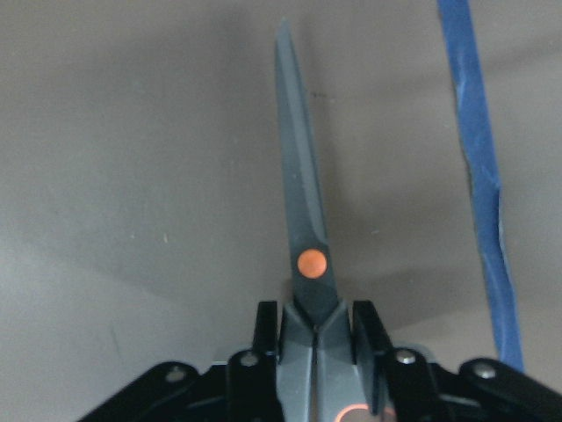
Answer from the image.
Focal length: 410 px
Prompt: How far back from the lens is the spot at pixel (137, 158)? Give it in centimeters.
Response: 15.1

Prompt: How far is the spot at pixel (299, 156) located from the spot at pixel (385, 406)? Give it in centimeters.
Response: 8.1

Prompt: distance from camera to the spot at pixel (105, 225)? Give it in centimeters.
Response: 15.7

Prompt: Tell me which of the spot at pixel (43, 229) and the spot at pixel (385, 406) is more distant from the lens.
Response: spot at pixel (43, 229)

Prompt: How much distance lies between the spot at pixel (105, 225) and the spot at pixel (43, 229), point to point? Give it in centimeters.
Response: 2.5

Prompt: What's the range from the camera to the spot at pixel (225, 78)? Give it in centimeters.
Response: 14.4

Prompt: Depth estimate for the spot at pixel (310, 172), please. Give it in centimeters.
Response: 14.1

